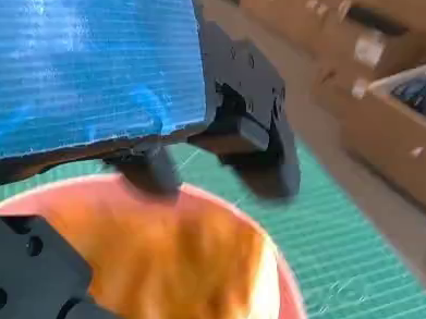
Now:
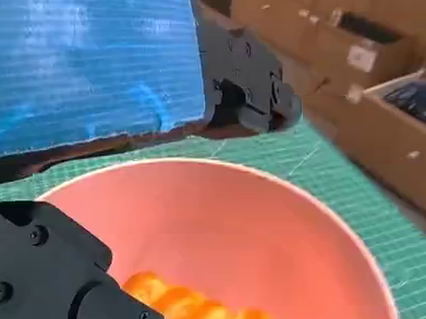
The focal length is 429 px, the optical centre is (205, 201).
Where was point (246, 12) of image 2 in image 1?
[255, 1]
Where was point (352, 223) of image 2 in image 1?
[319, 235]
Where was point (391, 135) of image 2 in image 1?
[395, 131]
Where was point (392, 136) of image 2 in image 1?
[396, 132]
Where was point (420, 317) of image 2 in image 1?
out of view
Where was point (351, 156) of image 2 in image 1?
[355, 151]
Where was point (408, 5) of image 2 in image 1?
out of view
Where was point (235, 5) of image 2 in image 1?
out of view
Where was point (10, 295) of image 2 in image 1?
on the gripper
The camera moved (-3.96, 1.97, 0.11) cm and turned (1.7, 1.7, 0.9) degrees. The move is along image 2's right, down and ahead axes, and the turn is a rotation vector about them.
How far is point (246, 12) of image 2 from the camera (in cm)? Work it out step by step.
Same point in image 1: (255, 1)
Lens distortion: small
With the camera's turn undone = (255, 1) rotated by (-1.7, -1.7, -0.9) degrees = (239, 16)
Shift in x = 239 − 246 = -7 px, too small to triangulate
Estimated depth ≈ 217.3 cm
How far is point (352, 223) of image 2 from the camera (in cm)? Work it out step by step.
Same point in image 1: (319, 235)
Lens distortion: small
With the camera's turn undone = (319, 235) rotated by (-1.7, -1.7, -0.9) degrees = (306, 246)
Shift in x = 306 − 352 = -46 px
Pixels from centre = 306 − 205 = 101 px
Depth = (focal length × move right − pixels from centre × move ahead) ÷ shift = (429 × (-3.96) − 101 × 0.11) ÷ (-46) = (-1698.84 − 11.11) ÷ (-46) = -1709.95 ÷ (-46) = 37.2 cm
